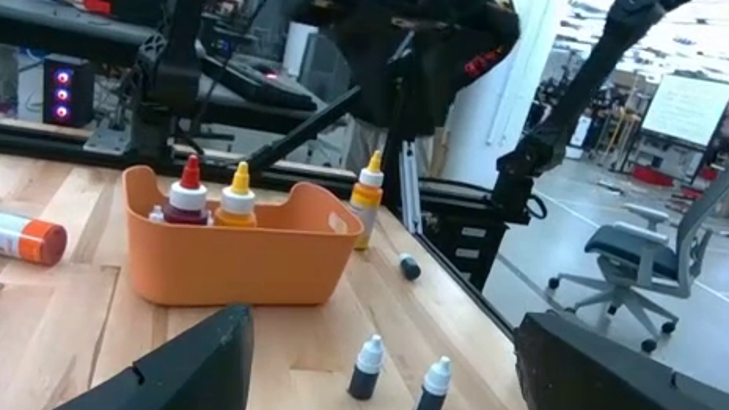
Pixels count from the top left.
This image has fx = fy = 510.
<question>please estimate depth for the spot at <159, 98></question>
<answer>66.9 centimetres</answer>
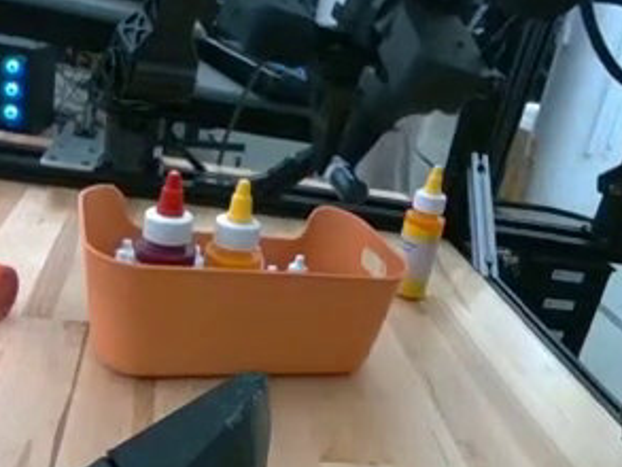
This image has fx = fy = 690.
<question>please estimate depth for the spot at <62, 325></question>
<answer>48.1 centimetres</answer>
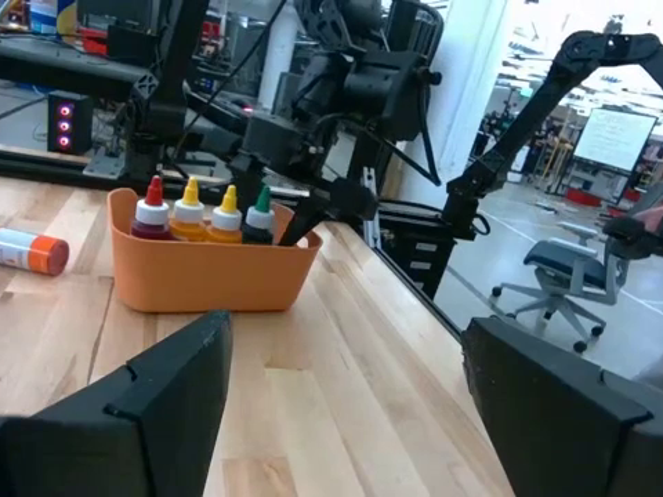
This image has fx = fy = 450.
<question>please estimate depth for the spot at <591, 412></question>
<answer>6.7 centimetres</answer>
